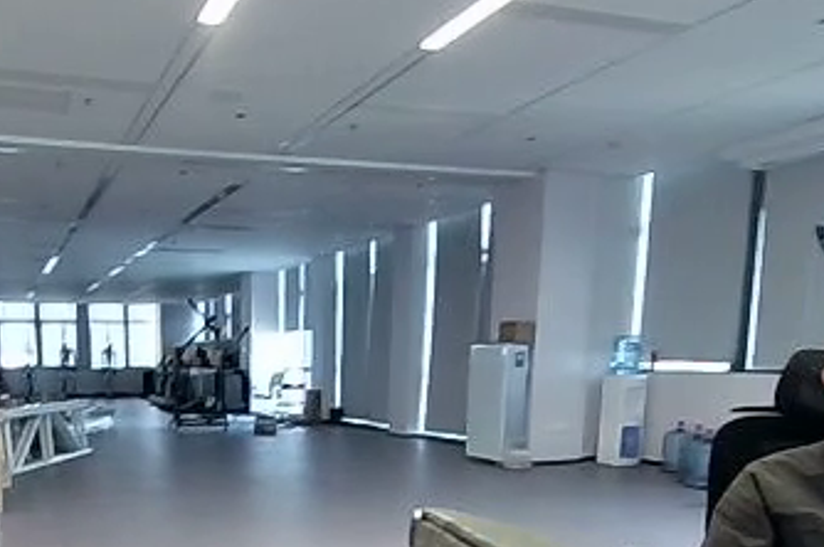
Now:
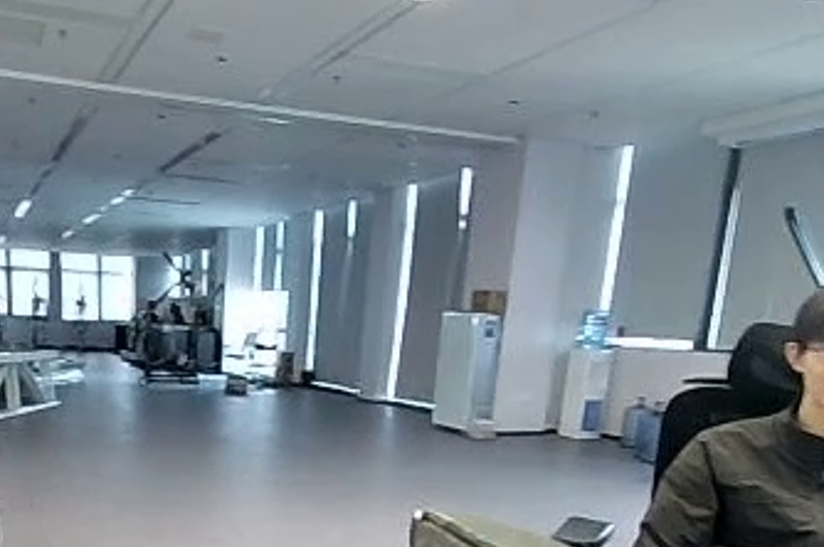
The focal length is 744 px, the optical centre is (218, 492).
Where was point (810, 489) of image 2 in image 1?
out of view
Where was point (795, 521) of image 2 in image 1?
out of view
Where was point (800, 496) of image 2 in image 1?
out of view
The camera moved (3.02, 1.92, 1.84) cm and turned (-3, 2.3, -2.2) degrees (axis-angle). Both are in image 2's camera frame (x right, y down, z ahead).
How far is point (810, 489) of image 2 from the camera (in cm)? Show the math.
Match in image 1: out of view, so can't triangulate
Depth by eye ≈ 125.3 cm
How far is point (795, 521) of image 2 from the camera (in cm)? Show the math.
Match in image 1: out of view, so can't triangulate
Depth by eye ≈ 124.1 cm
